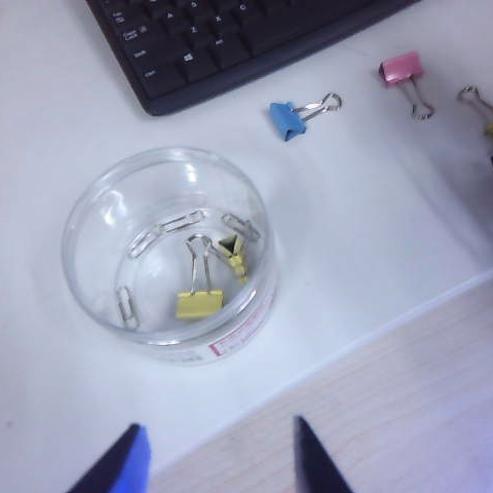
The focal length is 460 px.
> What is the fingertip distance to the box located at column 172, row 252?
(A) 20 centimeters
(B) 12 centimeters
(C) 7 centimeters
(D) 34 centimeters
A
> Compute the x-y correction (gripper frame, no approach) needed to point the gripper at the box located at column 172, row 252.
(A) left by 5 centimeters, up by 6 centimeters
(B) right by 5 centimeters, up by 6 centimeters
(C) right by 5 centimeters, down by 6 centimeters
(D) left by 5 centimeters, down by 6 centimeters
D
